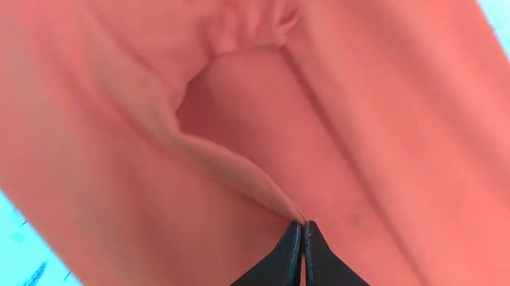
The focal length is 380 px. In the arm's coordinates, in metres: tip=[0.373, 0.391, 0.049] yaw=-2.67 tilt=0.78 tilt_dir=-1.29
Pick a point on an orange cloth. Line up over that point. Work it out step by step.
Orange cloth: pixel (202, 97)
Where the gripper would land: (294, 217)
Error right in the image ≈ -0.039 m
Error up in the image ≈ 0.054 m
Image right, in the arm's axes = (cos(yaw), sin(yaw)) = (cos(-2.67), sin(-2.67)) = (-0.891, -0.454)
Image up, in the arm's axes = (-sin(yaw), cos(yaw)) = (0.454, -0.891)
Move = error right * image right + error up * image up = -0.039 * (-0.891, -0.454) + 0.054 * (0.454, -0.891) = (0.059, -0.030) m
Goal = tip + move = (0.373, 0.391) + (0.059, -0.030) = (0.432, 0.361) m
Length of the move = sqrt(0.059^2 + (-0.030)^2) = 0.066 m
Lined up already (within 0.02 m)? 0.066 >= 0.02, so no
